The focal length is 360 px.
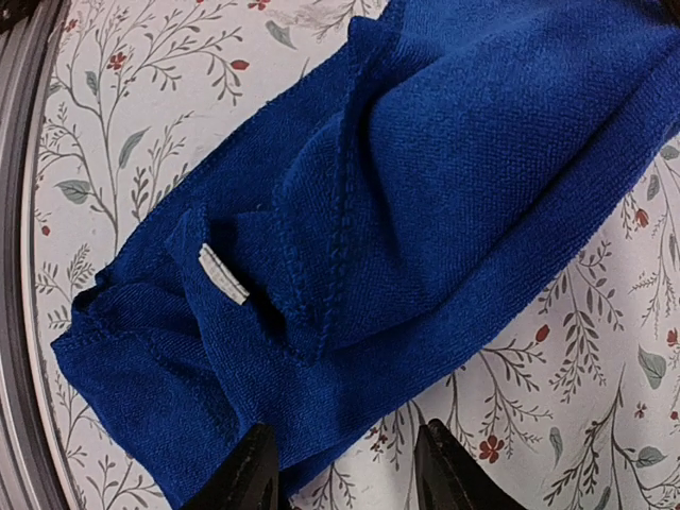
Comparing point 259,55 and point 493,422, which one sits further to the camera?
point 259,55

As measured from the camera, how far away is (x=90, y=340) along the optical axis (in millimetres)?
142

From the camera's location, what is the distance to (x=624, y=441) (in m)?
0.146

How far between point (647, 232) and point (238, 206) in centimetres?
23.2

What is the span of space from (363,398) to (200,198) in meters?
0.117

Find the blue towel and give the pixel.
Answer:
(425, 191)

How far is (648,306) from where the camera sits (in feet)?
0.516

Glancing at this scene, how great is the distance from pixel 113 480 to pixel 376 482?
147 mm

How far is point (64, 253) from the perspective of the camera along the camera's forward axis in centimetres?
16.9

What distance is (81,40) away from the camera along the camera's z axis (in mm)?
196

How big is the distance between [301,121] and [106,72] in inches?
6.04

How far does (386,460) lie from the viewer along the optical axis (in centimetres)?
15.0

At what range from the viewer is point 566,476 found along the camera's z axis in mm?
144

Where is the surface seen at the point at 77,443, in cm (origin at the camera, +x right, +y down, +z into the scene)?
(-15.4, 11.1, 15.2)

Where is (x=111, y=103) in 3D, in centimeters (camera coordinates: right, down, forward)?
(-14.6, -9.4, 18.4)

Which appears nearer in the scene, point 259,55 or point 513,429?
point 513,429

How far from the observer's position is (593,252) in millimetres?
163
